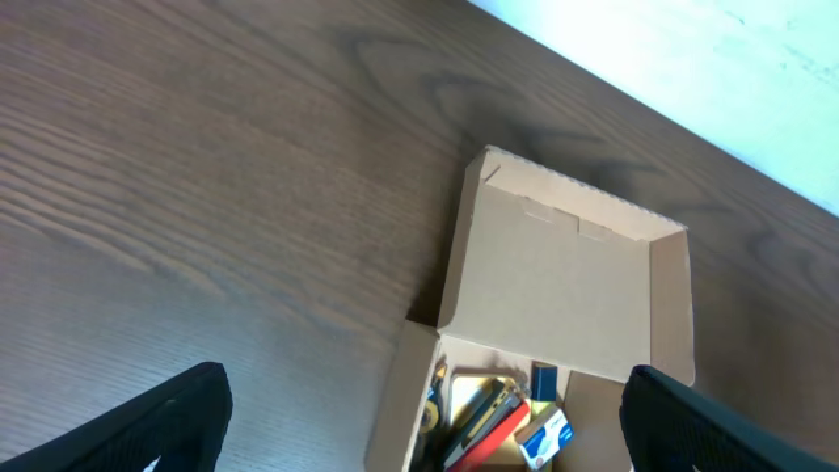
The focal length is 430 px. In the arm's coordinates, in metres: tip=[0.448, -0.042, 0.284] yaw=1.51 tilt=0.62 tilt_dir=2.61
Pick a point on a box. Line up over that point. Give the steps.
Box: pixel (566, 294)
Spot straight below the gripper: (317, 301)
Gap right in the picture ≈ 0.190 m
Gap up in the picture ≈ 0.011 m
Picture right, in the arm's axes = (cos(yaw), sin(yaw)) = (cos(1.51), sin(1.51)) = (0.061, 0.998)
Picture up, in the arm's axes = (-sin(yaw), cos(yaw)) = (-0.998, 0.061)
Move = gap right * picture right + gap up * picture up = 0.190 * (0.061, 0.998) + 0.011 * (-0.998, 0.061) = (0.001, 0.190) m
Target = tip + move = (0.448, -0.042) + (0.001, 0.190) = (0.449, 0.148) m
Length of the move = sqrt(0.001^2 + 0.190^2) = 0.190 m
Lined up before the move (within 0.02 m)? 0.190 >= 0.02, so no
